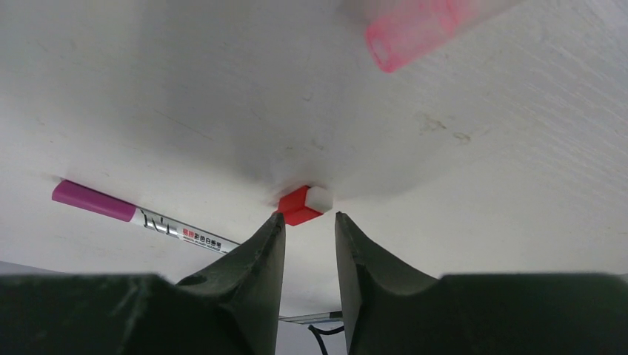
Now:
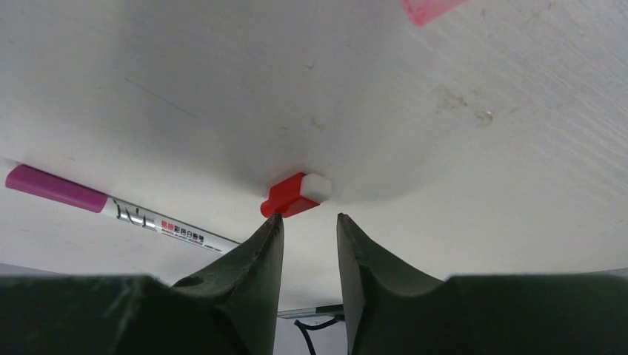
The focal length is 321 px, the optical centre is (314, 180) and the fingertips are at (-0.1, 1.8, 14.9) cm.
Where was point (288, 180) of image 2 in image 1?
[295, 192]
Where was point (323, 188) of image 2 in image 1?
[326, 199]
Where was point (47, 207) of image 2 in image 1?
[84, 217]
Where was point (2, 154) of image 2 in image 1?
[49, 171]
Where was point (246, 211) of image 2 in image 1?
[259, 220]
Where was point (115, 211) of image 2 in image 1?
[143, 220]
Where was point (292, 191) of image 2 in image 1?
[298, 202]
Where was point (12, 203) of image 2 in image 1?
[54, 213]
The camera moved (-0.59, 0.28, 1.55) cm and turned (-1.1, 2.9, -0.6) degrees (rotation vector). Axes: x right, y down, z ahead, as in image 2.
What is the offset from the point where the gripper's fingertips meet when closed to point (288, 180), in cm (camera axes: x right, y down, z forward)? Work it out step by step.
Same point in image 1: (295, 192)
Lens distortion: small
Without the rotation = (295, 192) rotated by (1.1, -2.9, 0.6) degrees = (279, 186)
Parallax in x = 279 − 288 = -9 px, too small to triangulate
Depth by eye ≈ 14.0 cm
Right of the camera = (x − centre x) × depth ÷ focal length = (288 − 314) × 14.0 ÷ 321 = -1.1 cm
Down from the camera = (y − centre y) × depth ÷ focal length = (180 − 180) × 14.0 ÷ 321 = 0.0 cm
Offset = (right, down, depth) − fingertips = (-1.1, 0.0, 14.0) − (-0.1, 1.8, 14.9) = (-1.0, -1.8, -0.9) cm
Would closing now pinch that exact spot? no
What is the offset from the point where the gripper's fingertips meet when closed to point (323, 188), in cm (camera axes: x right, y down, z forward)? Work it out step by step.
Same point in image 1: (326, 199)
Lens distortion: small
Without the rotation = (326, 199) rotated by (1.1, -2.9, 0.6) degrees = (310, 193)
Parallax in x = 310 − 323 = -13 px
Pixels from centre = 310 − 314 = -4 px
Depth = (focal length × move right − pixels from centre × move ahead) ÷ parallax = (321 × (-0.59) − (-4) × 1.55) ÷ (-13) = (-189.39 − (-6.2)) ÷ (-13) = -183.19 ÷ (-13) = 14.1 cm
Right of the camera = (x − centre x) × depth ÷ focal length = (323 − 314) × 14.1 ÷ 321 = 0.4 cm
Down from the camera = (y − centre y) × depth ÷ focal length = (188 − 180) × 14.1 ÷ 321 = 0.4 cm
Offset = (right, down, depth) − fingertips = (0.4, 0.4, 14.1) − (-0.1, 1.8, 14.9) = (0.5, -1.4, -0.8) cm
Would closing now pinch that exact spot? maybe
